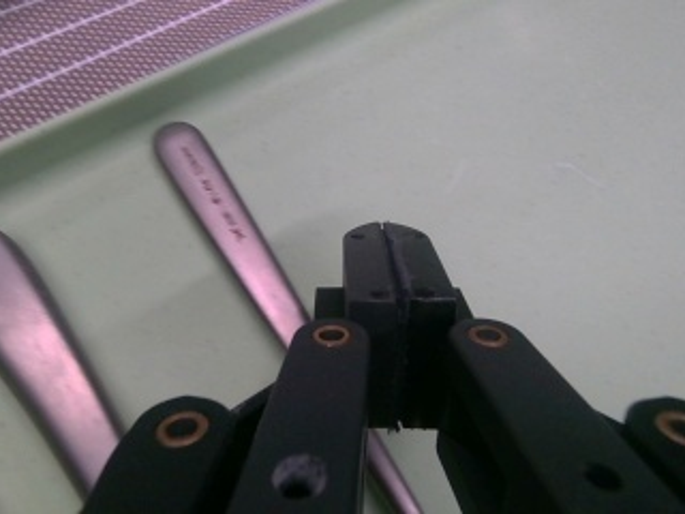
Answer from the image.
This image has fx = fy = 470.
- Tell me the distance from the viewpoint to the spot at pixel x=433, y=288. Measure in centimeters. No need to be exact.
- approximately 8 cm
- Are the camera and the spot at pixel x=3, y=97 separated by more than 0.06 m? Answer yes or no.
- yes
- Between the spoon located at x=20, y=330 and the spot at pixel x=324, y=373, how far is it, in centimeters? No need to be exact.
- approximately 7 cm
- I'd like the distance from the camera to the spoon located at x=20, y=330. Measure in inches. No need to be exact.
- approximately 4 in
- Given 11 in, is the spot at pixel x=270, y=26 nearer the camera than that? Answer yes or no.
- yes
